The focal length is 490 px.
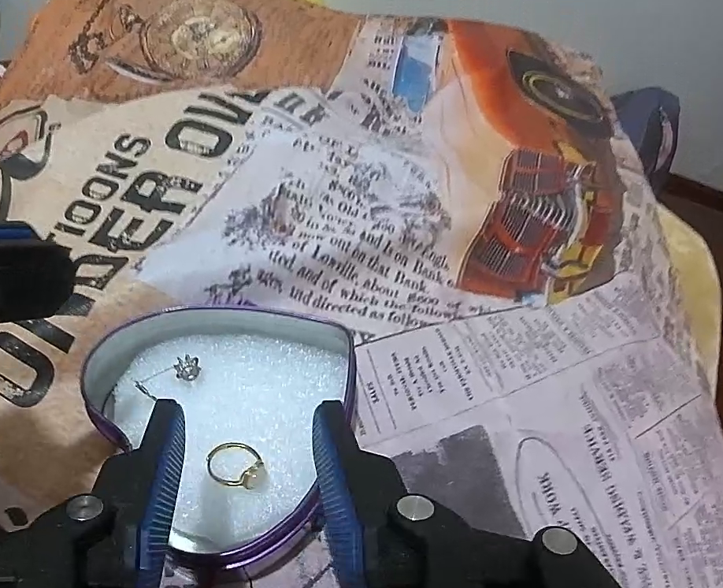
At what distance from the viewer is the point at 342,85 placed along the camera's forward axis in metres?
0.479

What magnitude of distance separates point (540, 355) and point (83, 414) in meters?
0.208

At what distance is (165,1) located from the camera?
0.454 meters

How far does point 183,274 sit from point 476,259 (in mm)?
163

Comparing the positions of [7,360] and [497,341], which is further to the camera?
[497,341]

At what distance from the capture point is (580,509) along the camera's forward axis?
171mm

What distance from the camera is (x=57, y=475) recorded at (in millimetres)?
154

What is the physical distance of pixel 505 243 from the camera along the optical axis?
0.289 m

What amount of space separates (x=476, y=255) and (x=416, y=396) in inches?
4.29

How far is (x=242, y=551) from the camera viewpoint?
0.405ft

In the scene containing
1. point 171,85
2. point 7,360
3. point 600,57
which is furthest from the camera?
point 600,57

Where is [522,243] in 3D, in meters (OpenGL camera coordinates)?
(0.103, 0.031, -0.296)

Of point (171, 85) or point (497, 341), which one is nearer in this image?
point (497, 341)

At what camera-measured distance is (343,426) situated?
0.351 feet

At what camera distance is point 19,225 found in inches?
3.92

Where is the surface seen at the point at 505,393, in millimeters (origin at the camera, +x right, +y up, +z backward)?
(64, -42, -205)

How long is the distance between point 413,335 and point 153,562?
0.557 ft

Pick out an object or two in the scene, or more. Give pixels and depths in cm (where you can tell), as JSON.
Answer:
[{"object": "purple heart-shaped tin", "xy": [340, 363], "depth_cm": 17.8}, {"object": "gold ring", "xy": [235, 466]}, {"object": "silver stud earring", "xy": [184, 367], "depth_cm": 17.4}]
